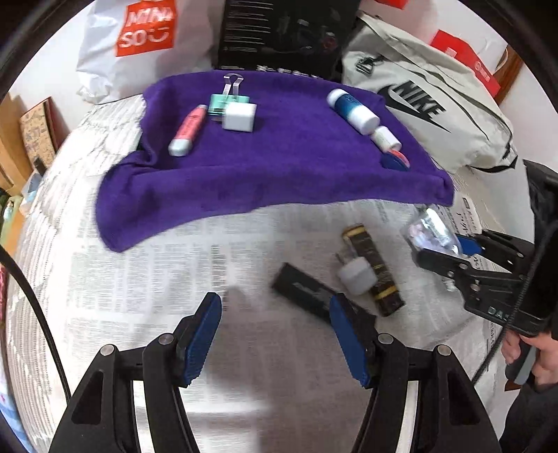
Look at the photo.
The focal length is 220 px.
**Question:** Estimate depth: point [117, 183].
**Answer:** approx. 11.2 cm

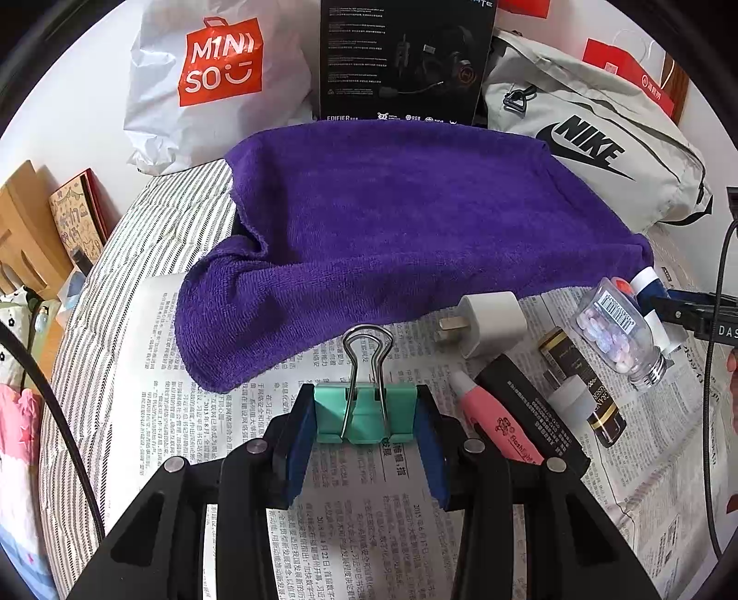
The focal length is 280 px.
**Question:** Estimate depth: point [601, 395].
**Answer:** approx. 11.5 cm

